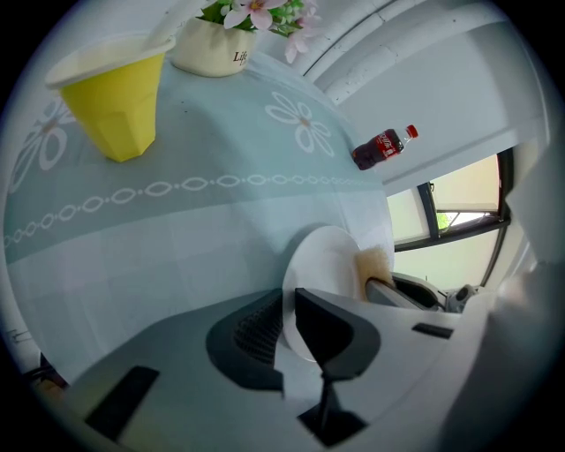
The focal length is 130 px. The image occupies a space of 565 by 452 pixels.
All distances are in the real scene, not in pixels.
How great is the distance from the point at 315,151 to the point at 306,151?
24 mm

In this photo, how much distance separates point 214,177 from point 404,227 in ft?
5.535

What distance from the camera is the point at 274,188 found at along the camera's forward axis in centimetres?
13.1

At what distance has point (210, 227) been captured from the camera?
0.297ft

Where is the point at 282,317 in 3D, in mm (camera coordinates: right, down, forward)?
(-2, 78, 101)

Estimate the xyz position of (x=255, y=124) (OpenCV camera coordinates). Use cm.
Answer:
(-3.5, -12.4, 13.7)

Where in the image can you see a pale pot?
(212,48)

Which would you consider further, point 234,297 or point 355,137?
point 355,137

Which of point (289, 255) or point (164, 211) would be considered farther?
point (289, 255)

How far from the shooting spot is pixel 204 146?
98 millimetres

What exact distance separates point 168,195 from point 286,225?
4.03 inches

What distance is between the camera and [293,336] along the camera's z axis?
0.349 ft

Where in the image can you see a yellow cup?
[115,102]

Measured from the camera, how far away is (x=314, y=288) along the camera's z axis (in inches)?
5.31

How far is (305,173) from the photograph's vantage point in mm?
165

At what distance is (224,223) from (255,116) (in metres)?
0.144

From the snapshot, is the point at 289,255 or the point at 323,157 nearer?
the point at 289,255

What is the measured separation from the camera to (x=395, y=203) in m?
1.027

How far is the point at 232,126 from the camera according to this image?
0.118 meters
